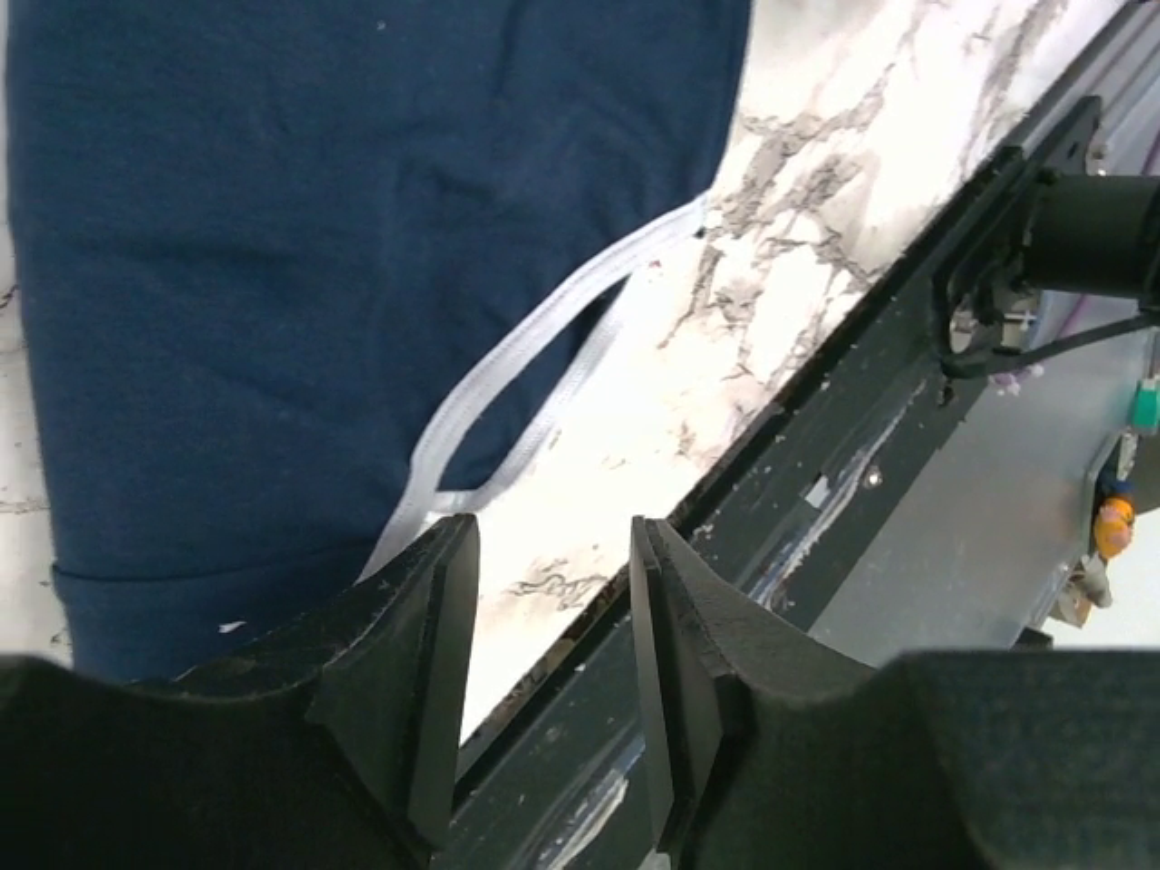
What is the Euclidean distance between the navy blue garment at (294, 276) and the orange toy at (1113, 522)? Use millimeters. It's about 856 millimeters.
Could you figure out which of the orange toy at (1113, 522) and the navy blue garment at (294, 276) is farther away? The orange toy, by depth.
